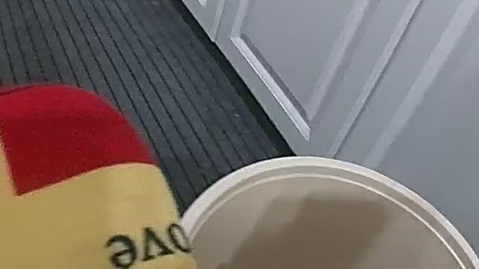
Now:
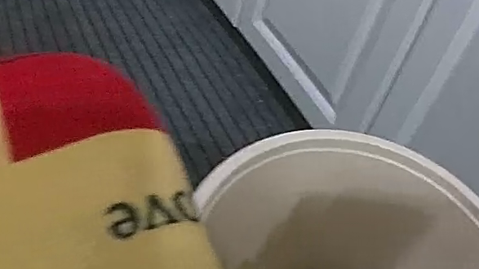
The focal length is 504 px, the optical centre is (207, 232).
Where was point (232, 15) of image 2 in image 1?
[210, 30]
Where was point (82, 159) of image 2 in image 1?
[82, 192]
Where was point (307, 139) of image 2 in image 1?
[286, 166]
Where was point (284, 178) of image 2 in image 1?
[263, 203]
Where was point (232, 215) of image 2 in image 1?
[213, 238]
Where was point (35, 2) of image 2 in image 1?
[15, 13]
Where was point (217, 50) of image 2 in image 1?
[194, 65]
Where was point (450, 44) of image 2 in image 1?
[423, 66]
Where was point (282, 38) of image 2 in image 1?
[259, 55]
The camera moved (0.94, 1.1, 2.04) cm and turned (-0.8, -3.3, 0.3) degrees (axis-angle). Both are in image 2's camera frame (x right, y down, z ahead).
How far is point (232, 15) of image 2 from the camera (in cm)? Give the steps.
Same point in image 1: (210, 30)
Lens distortion: too large to triangulate
Depth ~ 107.1 cm
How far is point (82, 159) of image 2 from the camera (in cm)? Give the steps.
Same point in image 1: (82, 192)
Lens distortion: small
With the camera's turn undone = (82, 192) rotated by (0.8, 3.3, -0.3) degrees = (112, 186)
Parallax in x = 112 - 82 = 30 px
Pixels from centre = 112 - 207 = -95 px
Depth = (focal length * move right - pixels from centre * move ahead) / parallax = (504 * 0.94 - (-95) * 2.04) / 30 = (473.76 - (-193.8)) / 30 = 667.56 / 30 = 22.3 cm
